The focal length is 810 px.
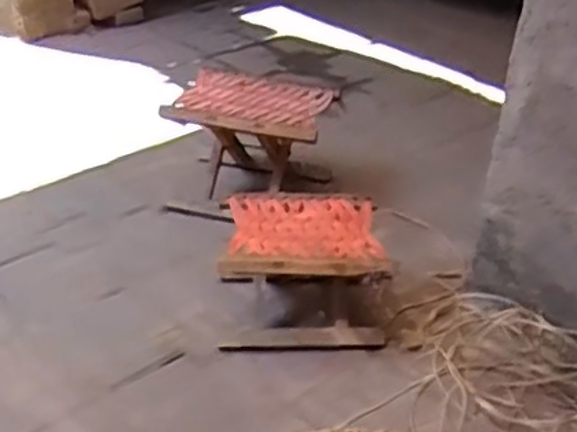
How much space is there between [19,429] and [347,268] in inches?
22.16

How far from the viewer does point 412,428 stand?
1288 millimetres

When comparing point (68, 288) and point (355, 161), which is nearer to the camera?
point (68, 288)

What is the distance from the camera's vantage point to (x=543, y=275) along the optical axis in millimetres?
1417

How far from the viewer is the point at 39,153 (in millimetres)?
2038

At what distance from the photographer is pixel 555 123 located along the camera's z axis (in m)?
1.277

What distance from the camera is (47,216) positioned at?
1.660m

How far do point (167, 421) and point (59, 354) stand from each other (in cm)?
23.7

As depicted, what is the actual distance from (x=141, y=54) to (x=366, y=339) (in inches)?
63.08

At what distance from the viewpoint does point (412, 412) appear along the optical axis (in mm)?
1293

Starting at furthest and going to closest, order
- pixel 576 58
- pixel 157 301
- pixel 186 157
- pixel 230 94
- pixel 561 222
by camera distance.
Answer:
1. pixel 186 157
2. pixel 230 94
3. pixel 157 301
4. pixel 561 222
5. pixel 576 58

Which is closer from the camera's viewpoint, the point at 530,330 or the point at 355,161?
the point at 530,330

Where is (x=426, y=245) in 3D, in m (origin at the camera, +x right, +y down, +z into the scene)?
(0.288, 0.062, 1.679)

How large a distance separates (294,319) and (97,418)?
412 mm

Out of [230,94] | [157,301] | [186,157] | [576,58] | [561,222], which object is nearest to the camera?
[576,58]

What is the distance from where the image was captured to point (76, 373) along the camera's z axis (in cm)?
131.9

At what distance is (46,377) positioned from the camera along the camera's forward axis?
1.325 meters

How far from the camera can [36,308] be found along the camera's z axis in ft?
4.549

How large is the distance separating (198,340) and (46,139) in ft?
2.972

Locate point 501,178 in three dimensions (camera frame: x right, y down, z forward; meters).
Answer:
(0.375, -0.067, 1.407)

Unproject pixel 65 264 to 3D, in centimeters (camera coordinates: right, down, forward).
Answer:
(-38.5, 8.4, 141.3)

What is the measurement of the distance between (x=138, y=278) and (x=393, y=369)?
52.3 cm

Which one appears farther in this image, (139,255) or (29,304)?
(139,255)
